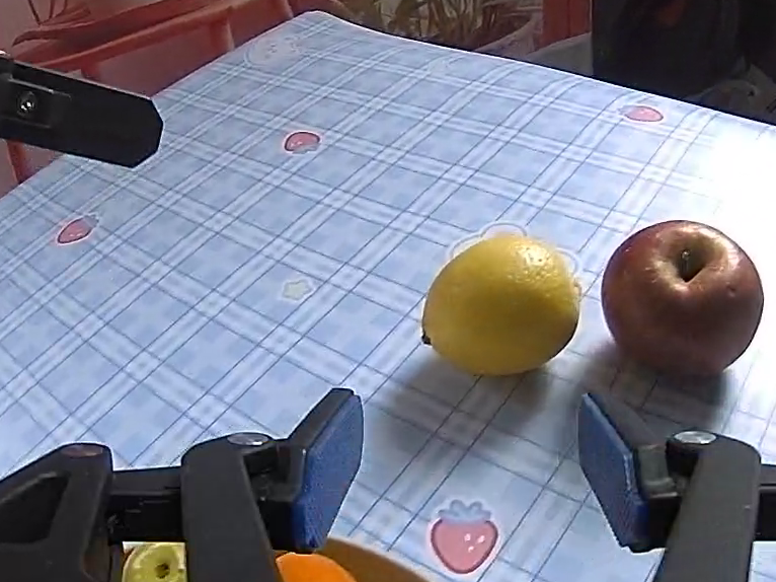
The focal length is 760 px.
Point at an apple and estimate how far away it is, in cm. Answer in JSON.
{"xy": [681, 292], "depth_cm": 27.3}
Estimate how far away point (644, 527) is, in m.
0.09
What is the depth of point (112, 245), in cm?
42.1
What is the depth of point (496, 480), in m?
0.28
